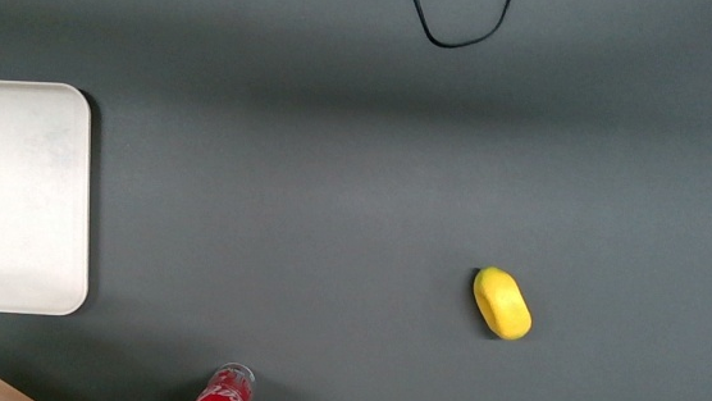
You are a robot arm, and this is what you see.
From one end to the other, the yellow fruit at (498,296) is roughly 8 centimeters.
